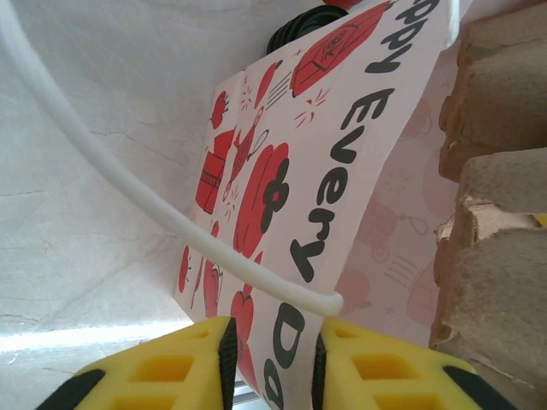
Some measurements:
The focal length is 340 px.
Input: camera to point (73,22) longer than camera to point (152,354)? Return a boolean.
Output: true
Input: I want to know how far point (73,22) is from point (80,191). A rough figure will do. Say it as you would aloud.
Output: thirteen centimetres
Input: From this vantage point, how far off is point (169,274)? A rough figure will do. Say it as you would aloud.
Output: thirty-one centimetres
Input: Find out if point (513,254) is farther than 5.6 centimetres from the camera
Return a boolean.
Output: true
